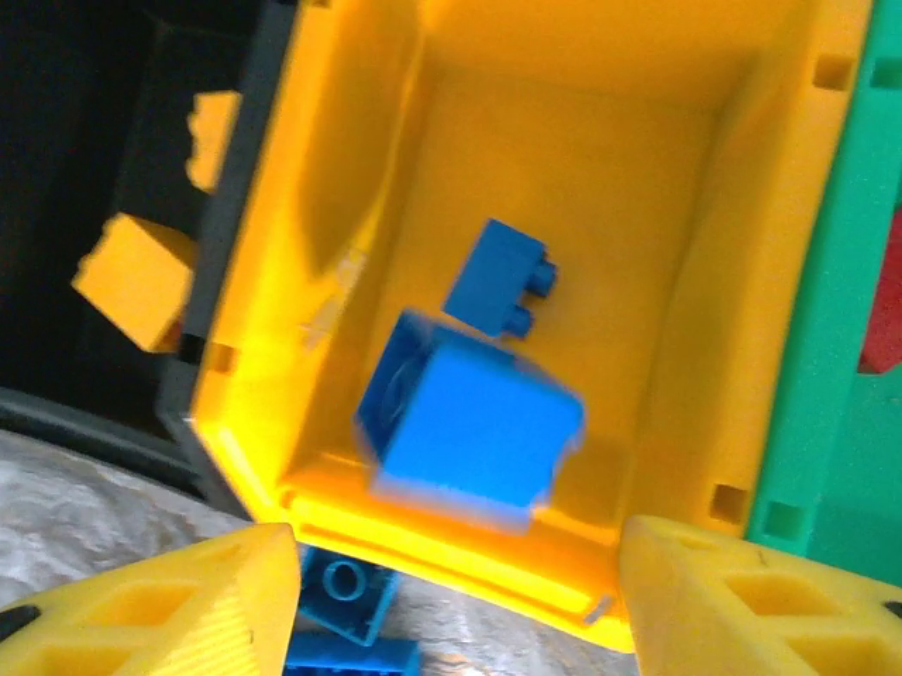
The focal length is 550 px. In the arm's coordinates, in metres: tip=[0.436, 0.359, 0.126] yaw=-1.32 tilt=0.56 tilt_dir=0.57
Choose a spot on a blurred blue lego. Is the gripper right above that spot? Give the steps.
Blurred blue lego: pixel (472, 423)
Spot straight below the gripper: (486, 505)
Gap right in the picture ≈ -0.002 m
Gap up in the picture ≈ 0.019 m
Picture right, in the arm's axes = (cos(yaw), sin(yaw)) = (cos(-1.32), sin(-1.32)) = (0.248, -0.969)
Picture up, in the arm's axes = (-sin(yaw), cos(yaw)) = (0.969, 0.248)
Move = gap right × picture right + gap up × picture up = -0.002 × (0.248, -0.969) + 0.019 × (0.969, 0.248) = (0.018, 0.007) m
Target = tip + move = (0.436, 0.359) + (0.018, 0.007) = (0.454, 0.366) m
Length of the move = √(0.018² + 0.007²) = 0.019 m
Lined up (within 0.02 m)? 0.019 < 0.02, so yes
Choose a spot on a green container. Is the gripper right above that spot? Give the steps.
Green container: pixel (832, 282)
Spot straight below the gripper: (486, 505)
Gap right in the picture ≈ 0.070 m
Gap up in the picture ≈ 0.046 m
Picture right, in the arm's axes = (cos(yaw), sin(yaw)) = (cos(-1.32), sin(-1.32)) = (0.248, -0.969)
Picture up, in the arm's axes = (-sin(yaw), cos(yaw)) = (0.969, 0.248)
Move = gap right × picture right + gap up × picture up = 0.070 × (0.248, -0.969) + 0.046 × (0.969, 0.248) = (0.062, -0.056) m
Target = tip + move = (0.436, 0.359) + (0.062, -0.056) = (0.498, 0.303) m
Length of the move = √(0.062² + (-0.056)²) = 0.084 m
Lined up (within 0.02 m)? 0.084 ≥ 0.02, so no
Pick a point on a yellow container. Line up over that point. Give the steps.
Yellow container: pixel (677, 352)
Spot straight below the gripper: (486, 505)
Gap right in the picture ≈ 0.052 m
Gap up in the picture ≈ 0.036 m
Picture right, in the arm's axes = (cos(yaw), sin(yaw)) = (cos(-1.32), sin(-1.32)) = (0.248, -0.969)
Picture up, in the arm's axes = (-sin(yaw), cos(yaw)) = (0.969, 0.248)
Move = gap right × picture right + gap up × picture up = 0.052 × (0.248, -0.969) + 0.036 × (0.969, 0.248) = (0.048, -0.041) m
Target = tip + move = (0.436, 0.359) + (0.048, -0.041) = (0.484, 0.318) m
Length of the move = √(0.048² + (-0.041)²) = 0.063 m
Already lined up (within 0.02 m)? 0.063 ≥ 0.02, so no
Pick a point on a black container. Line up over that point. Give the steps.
Black container: pixel (85, 141)
Spot straight below the gripper: (486, 505)
Gap right in the picture ≈ -0.154 m
Gap up in the picture ≈ 0.122 m
Picture right, in the arm's axes = (cos(yaw), sin(yaw)) = (cos(-1.32), sin(-1.32)) = (0.248, -0.969)
Picture up, in the arm's axes = (-sin(yaw), cos(yaw)) = (0.969, 0.248)
Move = gap right × picture right + gap up × picture up = -0.154 × (0.248, -0.969) + 0.122 × (0.969, 0.248) = (0.080, 0.179) m
Target = tip + move = (0.436, 0.359) + (0.080, 0.179) = (0.516, 0.538) m
Length of the move = √(0.080² + 0.179²) = 0.196 m
Already lined up (within 0.02 m)? 0.196 ≥ 0.02, so no
